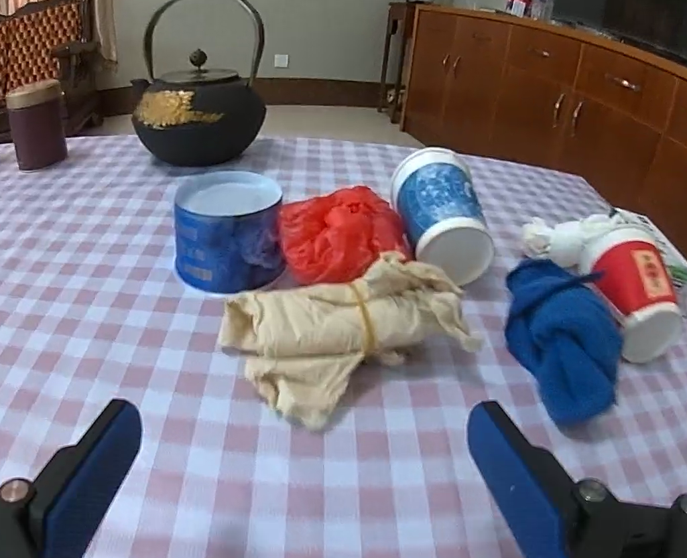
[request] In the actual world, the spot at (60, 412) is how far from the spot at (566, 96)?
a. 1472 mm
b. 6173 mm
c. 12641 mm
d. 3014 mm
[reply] a
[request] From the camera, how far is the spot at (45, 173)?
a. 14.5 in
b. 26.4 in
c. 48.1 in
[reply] a
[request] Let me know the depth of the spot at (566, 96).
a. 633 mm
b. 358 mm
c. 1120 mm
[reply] c
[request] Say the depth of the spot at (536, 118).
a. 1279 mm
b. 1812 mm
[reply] a
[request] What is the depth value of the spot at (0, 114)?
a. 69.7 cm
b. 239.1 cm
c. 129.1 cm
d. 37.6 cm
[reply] c
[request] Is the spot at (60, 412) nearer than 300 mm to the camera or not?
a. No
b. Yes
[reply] b
